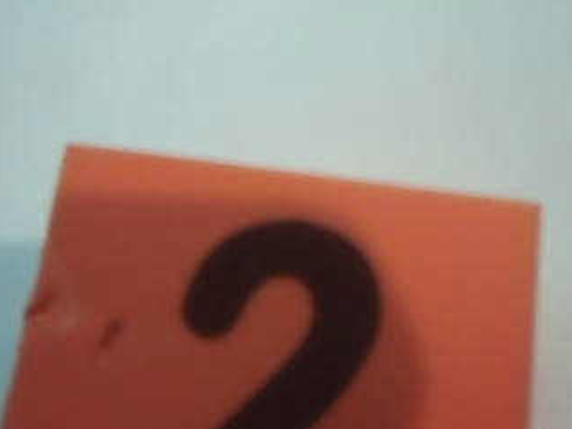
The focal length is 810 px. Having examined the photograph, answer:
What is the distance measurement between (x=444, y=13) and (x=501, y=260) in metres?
0.078

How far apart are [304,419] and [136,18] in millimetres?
91

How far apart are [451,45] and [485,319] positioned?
78 mm

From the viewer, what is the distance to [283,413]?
0.243 ft

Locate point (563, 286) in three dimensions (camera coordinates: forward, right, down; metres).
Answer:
(0.132, 0.046, 0.012)

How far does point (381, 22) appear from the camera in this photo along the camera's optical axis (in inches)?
5.59

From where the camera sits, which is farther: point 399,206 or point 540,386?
point 540,386

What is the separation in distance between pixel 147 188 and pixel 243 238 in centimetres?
1.0

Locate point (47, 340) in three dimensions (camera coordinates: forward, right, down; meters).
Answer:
(0.075, -0.021, 0.011)

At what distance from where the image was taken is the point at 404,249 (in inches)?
2.98

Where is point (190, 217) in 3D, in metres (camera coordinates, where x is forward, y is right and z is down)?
(0.076, -0.009, 0.000)

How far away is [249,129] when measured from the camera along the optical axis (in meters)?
0.139

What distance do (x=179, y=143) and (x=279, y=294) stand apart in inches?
2.70

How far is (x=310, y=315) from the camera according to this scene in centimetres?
7.5

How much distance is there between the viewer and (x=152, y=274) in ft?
0.246

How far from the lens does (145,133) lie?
5.47 inches

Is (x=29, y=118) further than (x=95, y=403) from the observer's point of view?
Yes

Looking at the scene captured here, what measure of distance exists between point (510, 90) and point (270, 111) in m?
0.042

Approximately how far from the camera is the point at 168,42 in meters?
0.142

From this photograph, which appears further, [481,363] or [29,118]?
[29,118]

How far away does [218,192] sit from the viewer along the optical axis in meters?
0.076
